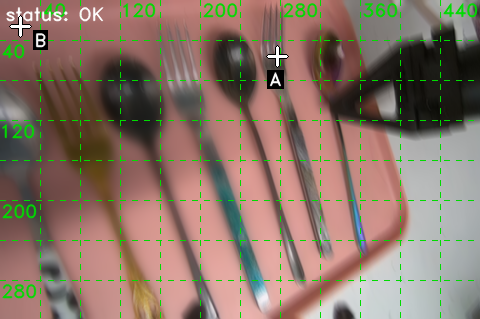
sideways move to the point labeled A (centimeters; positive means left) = -0.5
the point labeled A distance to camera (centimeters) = 25.9
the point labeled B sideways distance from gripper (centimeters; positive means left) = 16.6
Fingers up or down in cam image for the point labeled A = up
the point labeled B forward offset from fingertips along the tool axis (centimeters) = 13.2
